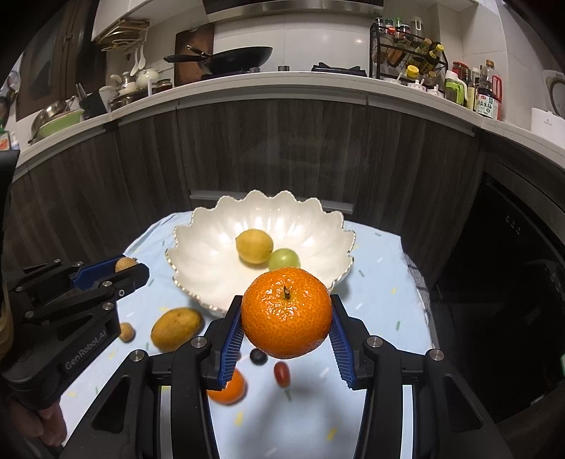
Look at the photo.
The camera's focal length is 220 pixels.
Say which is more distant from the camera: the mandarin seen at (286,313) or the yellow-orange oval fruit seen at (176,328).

the yellow-orange oval fruit

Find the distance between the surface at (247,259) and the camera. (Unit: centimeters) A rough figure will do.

34 centimeters

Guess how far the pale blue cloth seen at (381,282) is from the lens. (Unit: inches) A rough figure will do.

13 inches

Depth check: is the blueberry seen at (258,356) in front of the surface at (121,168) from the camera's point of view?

yep

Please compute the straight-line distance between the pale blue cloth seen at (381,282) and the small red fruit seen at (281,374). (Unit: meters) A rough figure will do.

0.21 meters

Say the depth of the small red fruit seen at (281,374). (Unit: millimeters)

208 millimeters

